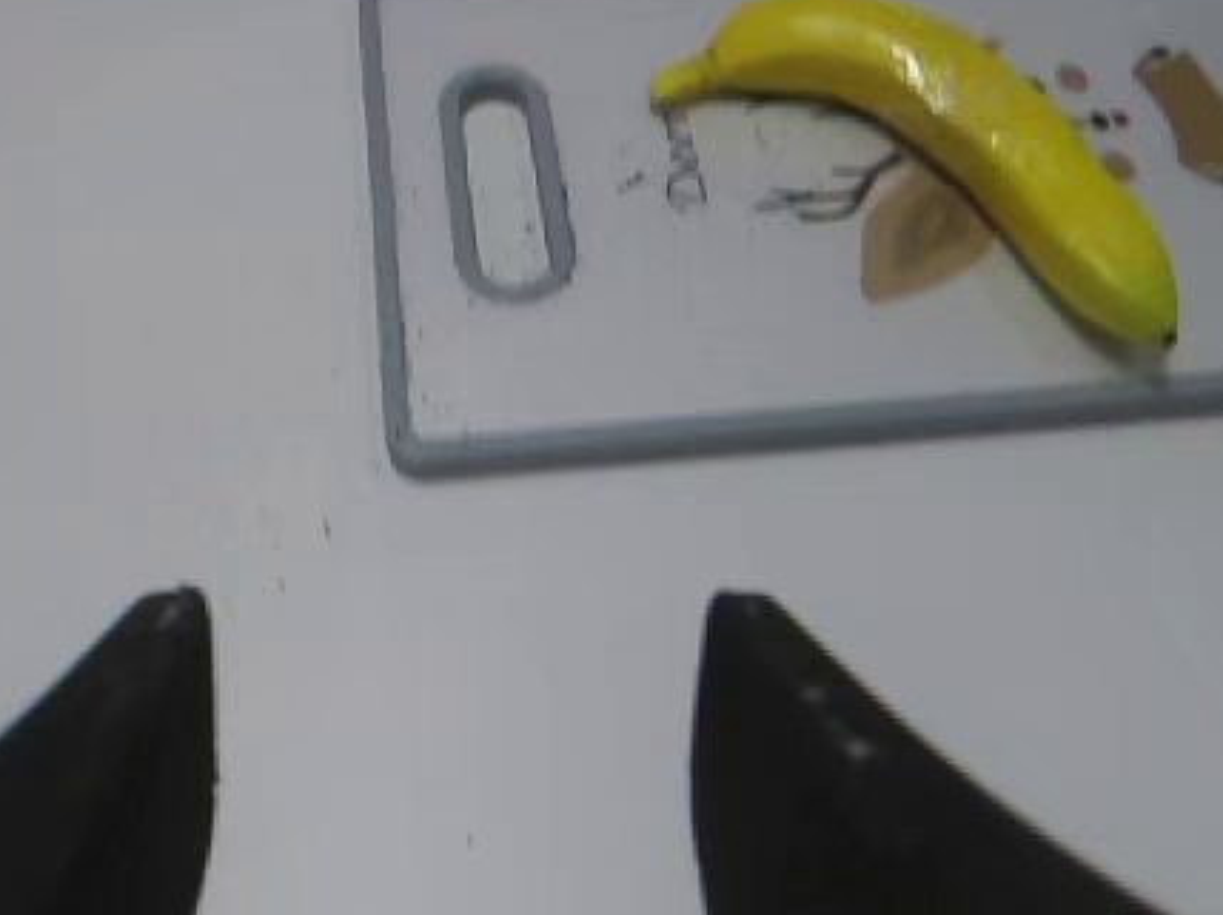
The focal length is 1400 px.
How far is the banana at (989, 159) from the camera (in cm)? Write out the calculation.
Real size ≈ 16.2 cm
Edge pixels: (724, 26), (1167, 249)
Size in pixels = sqrt((1167 - 724)^2 + (249 - 26)^2) = 496 px
Depth = focal length * real size / size in pixels = 1400 * 16.2 / 496 = 45.7 cm
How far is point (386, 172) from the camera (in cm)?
50.9
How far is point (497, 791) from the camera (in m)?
0.373
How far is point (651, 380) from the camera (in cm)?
44.3
